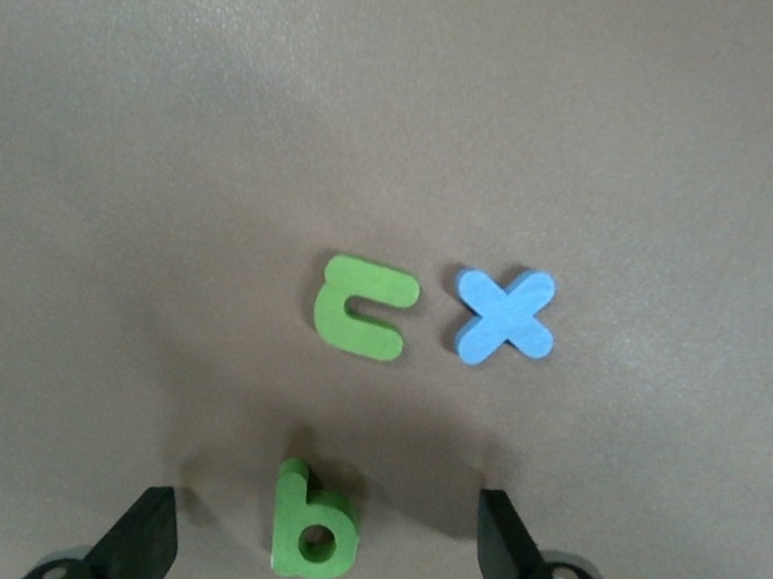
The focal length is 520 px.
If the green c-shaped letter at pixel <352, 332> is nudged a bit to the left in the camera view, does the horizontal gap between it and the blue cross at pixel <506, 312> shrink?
no
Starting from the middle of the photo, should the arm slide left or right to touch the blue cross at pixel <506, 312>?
right
